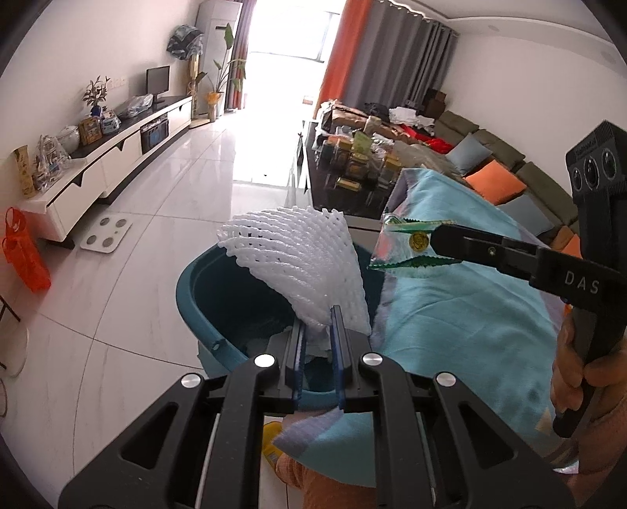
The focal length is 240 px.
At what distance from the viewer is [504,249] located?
93 millimetres

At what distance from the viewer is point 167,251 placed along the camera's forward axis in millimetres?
997

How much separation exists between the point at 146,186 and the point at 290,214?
5.501ft

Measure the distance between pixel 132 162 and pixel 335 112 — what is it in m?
1.93

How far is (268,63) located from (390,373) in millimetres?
3948

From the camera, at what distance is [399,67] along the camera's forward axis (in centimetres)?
259.1

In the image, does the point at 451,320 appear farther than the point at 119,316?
No

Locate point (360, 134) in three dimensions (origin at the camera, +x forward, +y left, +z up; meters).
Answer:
(1.100, -0.225, 0.587)

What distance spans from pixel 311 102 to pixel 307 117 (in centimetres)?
35.4

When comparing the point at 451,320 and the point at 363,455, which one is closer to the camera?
the point at 363,455

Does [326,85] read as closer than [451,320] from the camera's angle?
No

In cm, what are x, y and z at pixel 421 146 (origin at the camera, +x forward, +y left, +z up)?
(202.9, -103.6, 102.2)

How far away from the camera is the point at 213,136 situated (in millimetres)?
2143

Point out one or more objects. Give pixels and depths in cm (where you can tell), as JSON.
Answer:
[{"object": "tiled floor", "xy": [165, 219], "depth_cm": 114.4}, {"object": "cluttered coffee table", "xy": [344, 195], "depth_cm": 92.5}, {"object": "TV cabinet", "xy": [117, 156]}, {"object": "turquoise cloth", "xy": [463, 297], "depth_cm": 18.6}, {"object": "teal bin", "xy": [204, 297]}, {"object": "white foam net", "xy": [298, 258]}]

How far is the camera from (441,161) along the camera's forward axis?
1852 mm

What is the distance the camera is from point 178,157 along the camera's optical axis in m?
1.69

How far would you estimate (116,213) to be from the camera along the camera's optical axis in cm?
106.3

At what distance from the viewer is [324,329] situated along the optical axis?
110mm
